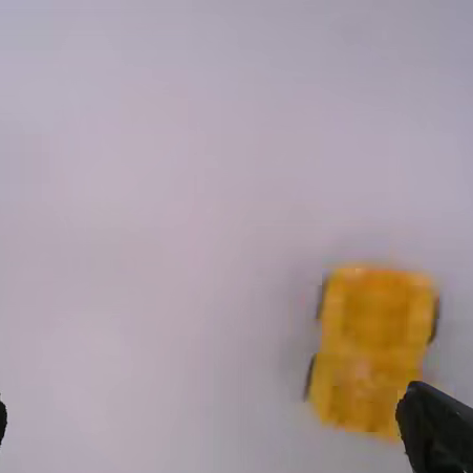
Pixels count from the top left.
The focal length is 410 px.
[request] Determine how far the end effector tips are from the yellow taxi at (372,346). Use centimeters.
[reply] 16.0 centimeters
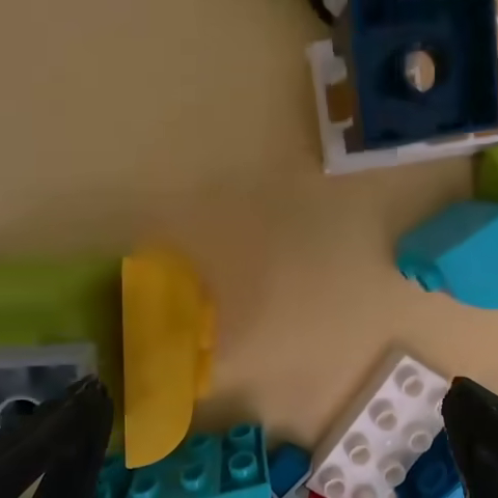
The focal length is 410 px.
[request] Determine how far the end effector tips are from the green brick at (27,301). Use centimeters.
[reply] 8.0 centimeters
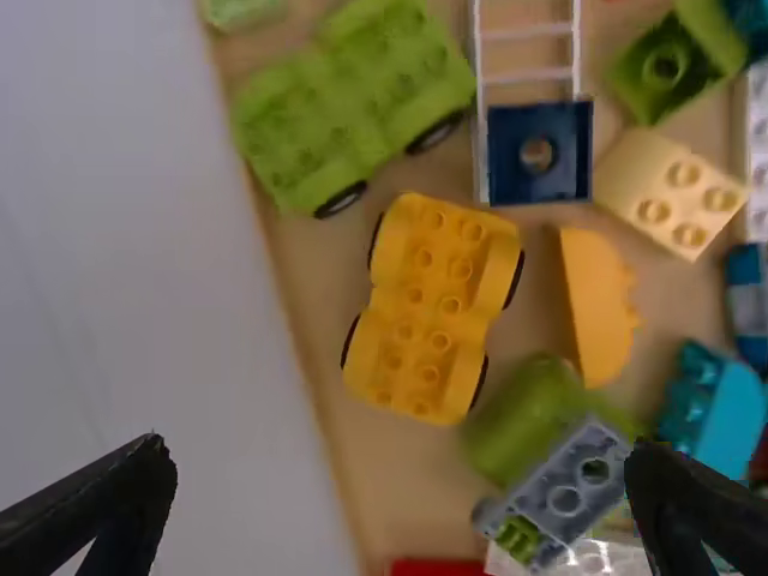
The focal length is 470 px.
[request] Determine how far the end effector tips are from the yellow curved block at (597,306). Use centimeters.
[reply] 12.5 centimeters
